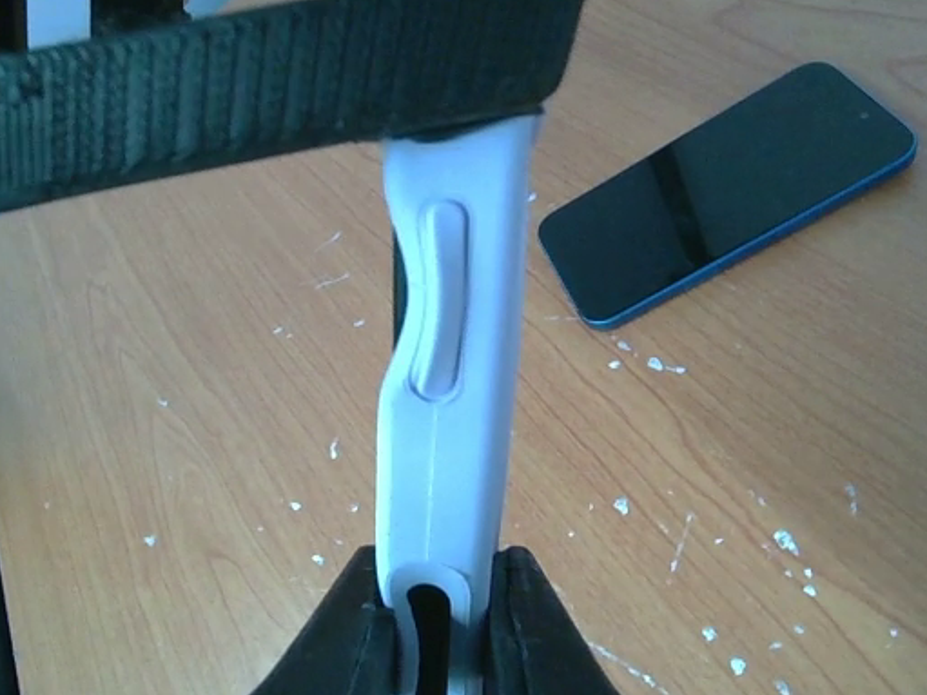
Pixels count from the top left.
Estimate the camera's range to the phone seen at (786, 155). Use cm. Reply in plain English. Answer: The range from the camera to the phone seen at (786, 155) is 29.5 cm.
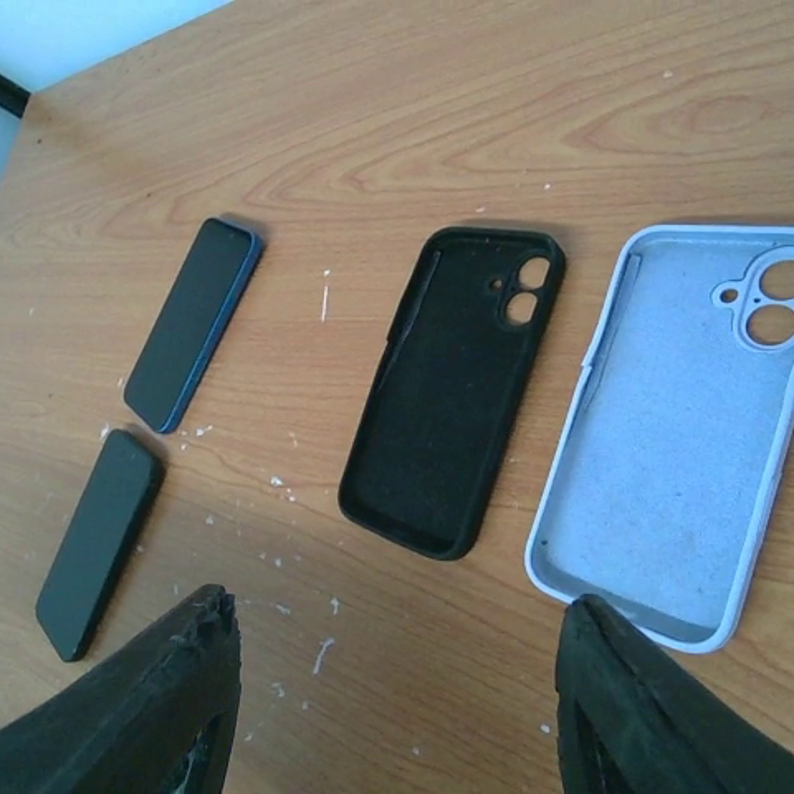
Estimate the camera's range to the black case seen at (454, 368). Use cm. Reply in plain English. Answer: The range from the camera to the black case seen at (454, 368) is 30.2 cm.
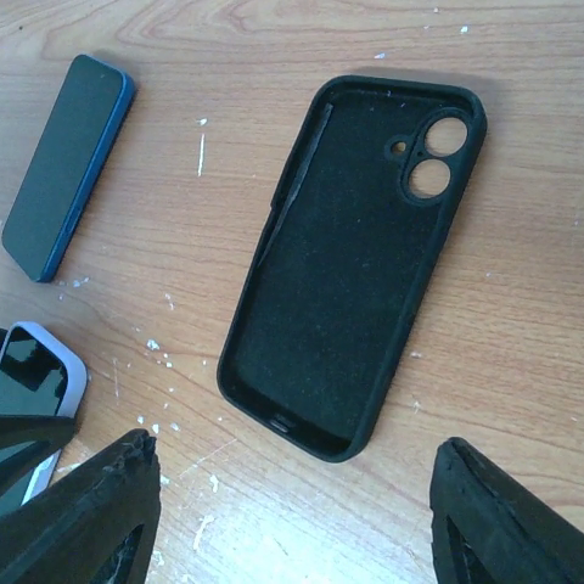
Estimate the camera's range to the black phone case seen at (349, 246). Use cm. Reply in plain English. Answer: The range from the camera to the black phone case seen at (349, 246) is 19.7 cm.
